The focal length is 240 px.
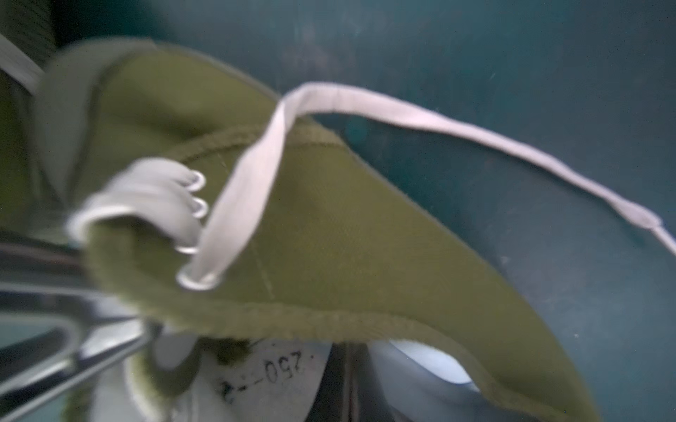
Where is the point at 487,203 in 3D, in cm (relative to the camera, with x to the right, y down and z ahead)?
(7.5, -0.2, 12.0)

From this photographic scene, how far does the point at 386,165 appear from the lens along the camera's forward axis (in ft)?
0.412

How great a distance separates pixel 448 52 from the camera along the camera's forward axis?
114 millimetres

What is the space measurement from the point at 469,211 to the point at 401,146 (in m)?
0.047

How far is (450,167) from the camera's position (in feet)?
0.396

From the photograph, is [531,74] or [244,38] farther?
[244,38]

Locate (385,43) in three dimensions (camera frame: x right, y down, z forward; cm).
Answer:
(2.3, -7.7, 11.8)

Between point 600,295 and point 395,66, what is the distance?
146 mm

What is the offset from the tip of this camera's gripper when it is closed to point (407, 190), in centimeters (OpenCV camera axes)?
(3.5, -5.9, 3.0)

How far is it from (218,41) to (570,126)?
18.5cm

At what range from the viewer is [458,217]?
0.123 meters

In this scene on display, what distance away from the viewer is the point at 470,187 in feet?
0.394

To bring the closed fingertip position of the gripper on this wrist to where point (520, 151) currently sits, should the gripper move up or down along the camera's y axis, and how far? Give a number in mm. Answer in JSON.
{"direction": "up", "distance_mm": 76}

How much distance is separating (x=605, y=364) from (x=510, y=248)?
7.2 cm

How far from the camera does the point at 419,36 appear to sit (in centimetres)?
11.6

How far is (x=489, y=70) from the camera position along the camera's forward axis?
11.2cm

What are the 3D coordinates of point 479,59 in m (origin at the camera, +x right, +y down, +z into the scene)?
(0.066, -0.066, 0.112)

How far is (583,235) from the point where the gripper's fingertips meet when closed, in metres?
0.125

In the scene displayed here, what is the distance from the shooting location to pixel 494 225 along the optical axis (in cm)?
12.0

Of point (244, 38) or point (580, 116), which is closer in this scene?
point (580, 116)

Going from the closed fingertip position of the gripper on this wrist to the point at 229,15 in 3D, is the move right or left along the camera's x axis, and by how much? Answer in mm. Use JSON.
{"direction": "left", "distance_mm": 62}

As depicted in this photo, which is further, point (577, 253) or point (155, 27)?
point (155, 27)

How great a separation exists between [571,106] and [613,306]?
0.306ft

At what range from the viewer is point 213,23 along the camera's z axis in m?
0.133

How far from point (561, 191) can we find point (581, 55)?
5.7 cm
